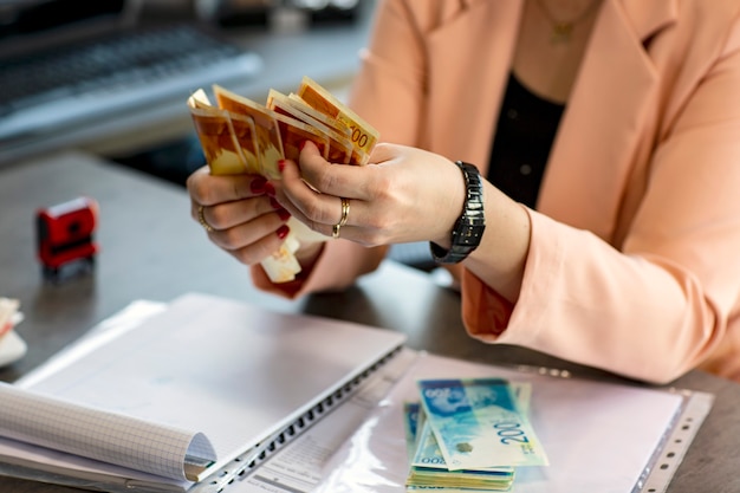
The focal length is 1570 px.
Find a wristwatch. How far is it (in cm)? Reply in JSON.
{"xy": [465, 221], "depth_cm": 112.5}
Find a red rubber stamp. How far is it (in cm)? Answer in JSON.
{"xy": [66, 238], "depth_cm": 137.2}
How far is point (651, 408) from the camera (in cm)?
117.4
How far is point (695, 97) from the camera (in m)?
1.26
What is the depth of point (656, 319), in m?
1.20
